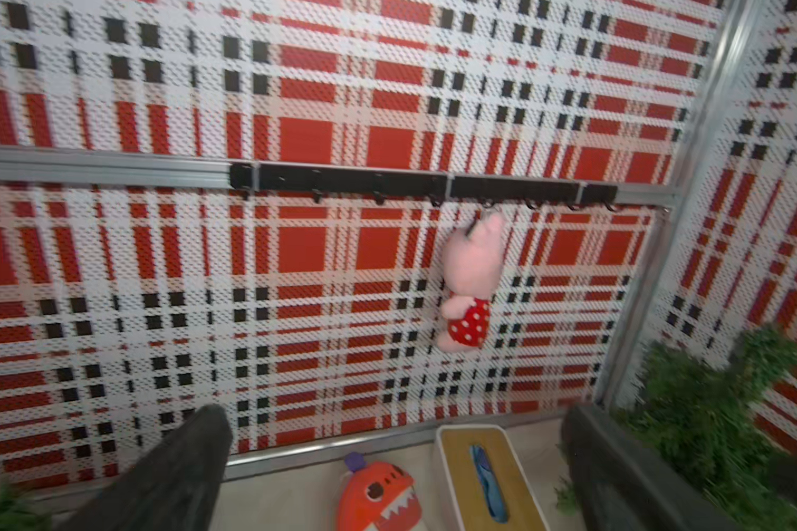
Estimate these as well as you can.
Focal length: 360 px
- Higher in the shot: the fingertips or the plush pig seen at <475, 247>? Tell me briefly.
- In the shot, the plush pig seen at <475, 247> appears higher than the fingertips.
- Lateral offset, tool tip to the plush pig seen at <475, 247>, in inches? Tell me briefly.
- Around 4.4 in to the right.
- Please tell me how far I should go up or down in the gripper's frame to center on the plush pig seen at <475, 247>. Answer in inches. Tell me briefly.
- It's 6.5 in down.
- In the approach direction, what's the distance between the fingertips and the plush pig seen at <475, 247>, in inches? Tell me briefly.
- Approx. 14.3 in.
